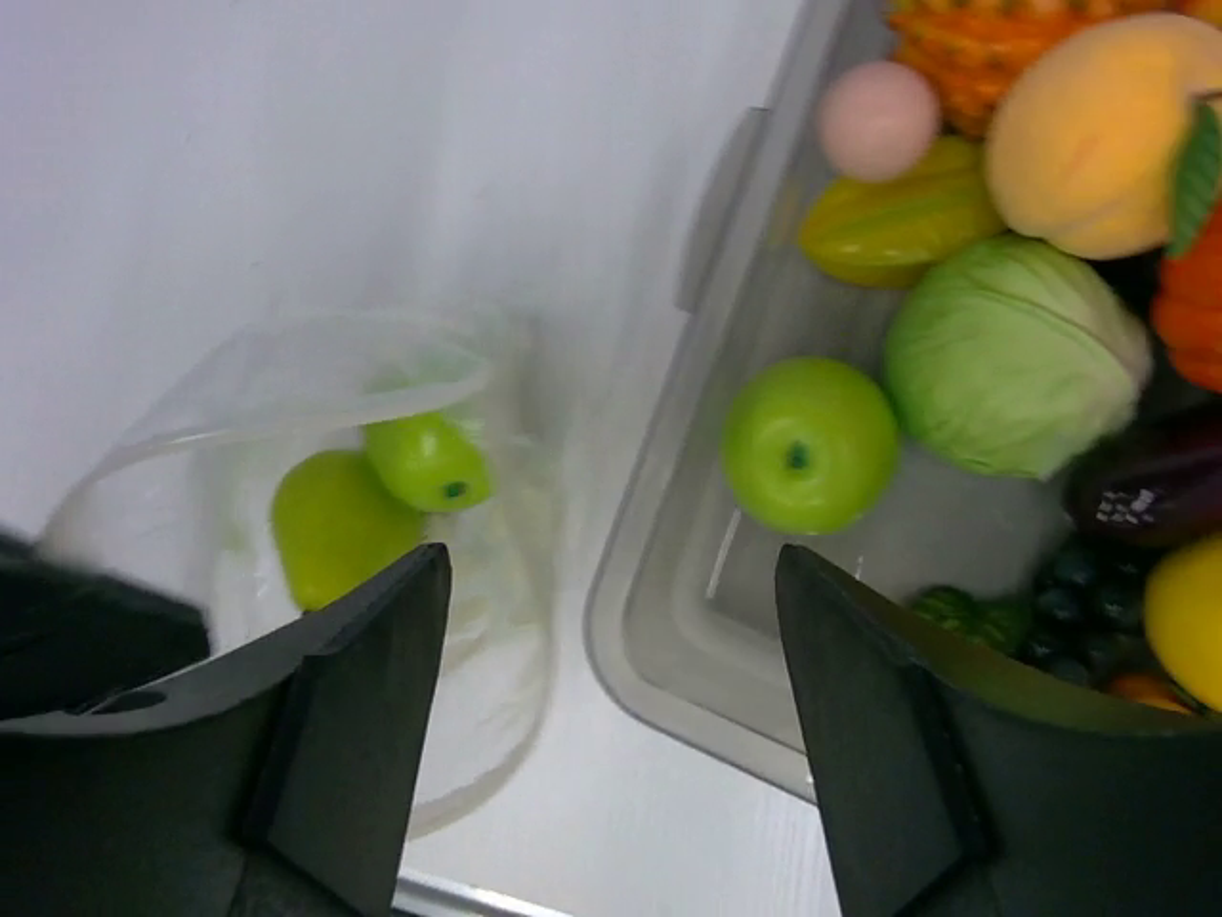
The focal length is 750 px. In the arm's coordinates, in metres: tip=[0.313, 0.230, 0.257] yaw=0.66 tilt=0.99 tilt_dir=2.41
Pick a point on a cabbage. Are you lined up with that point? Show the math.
Cabbage: pixel (1016, 358)
Where the gripper would land if it went straight down: (745, 549)
Error right in the picture ≈ 0.112 m
Error up in the picture ≈ 0.071 m
Picture right, in the arm's axes = (cos(yaw), sin(yaw)) = (cos(0.66), sin(0.66)) = (0.790, 0.613)
Picture up, in the arm's axes = (-sin(yaw), cos(yaw)) = (-0.613, 0.790)
Move = error right * picture right + error up * picture up = 0.112 * (0.790, 0.613) + 0.071 * (-0.613, 0.790) = (0.045, 0.125) m
Target = tip + move = (0.313, 0.230) + (0.045, 0.125) = (0.358, 0.355) m
Distance to move = sqrt(0.045^2 + 0.125^2) = 0.133 m
Lined up (within 0.02 m)? 0.133 >= 0.02, so no
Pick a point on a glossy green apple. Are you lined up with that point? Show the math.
Glossy green apple: pixel (422, 453)
Where the gripper would land if it went straight down: (745, 549)
Error right in the picture ≈ -0.138 m
Error up in the picture ≈ 0.046 m
Picture right, in the arm's axes = (cos(yaw), sin(yaw)) = (cos(0.66), sin(0.66)) = (0.790, 0.613)
Picture up, in the arm's axes = (-sin(yaw), cos(yaw)) = (-0.613, 0.790)
Move = error right * picture right + error up * picture up = -0.138 * (0.790, 0.613) + 0.046 * (-0.613, 0.790) = (-0.137, -0.048) m
Target = tip + move = (0.313, 0.230) + (-0.137, -0.048) = (0.176, 0.182) m
Distance to move = sqrt((-0.137)^2 + (-0.048)^2) = 0.145 m
Lined up (within 0.02 m)? 0.145 >= 0.02, so no
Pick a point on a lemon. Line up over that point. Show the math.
Lemon: pixel (1186, 583)
Where the gripper would land if it went straight down: (745, 549)
Error right in the picture ≈ 0.171 m
Error up in the picture ≈ -0.013 m
Picture right, in the arm's axes = (cos(yaw), sin(yaw)) = (cos(0.66), sin(0.66)) = (0.790, 0.613)
Picture up, in the arm's axes = (-sin(yaw), cos(yaw)) = (-0.613, 0.790)
Move = error right * picture right + error up * picture up = 0.171 * (0.790, 0.613) + (-0.013) * (-0.613, 0.790) = (0.143, 0.095) m
Target = tip + move = (0.313, 0.230) + (0.143, 0.095) = (0.456, 0.325) m
Distance to move = sqrt(0.143^2 + 0.095^2) = 0.172 m
Lined up to begin with (within 0.02 m)? 0.172 >= 0.02, so no
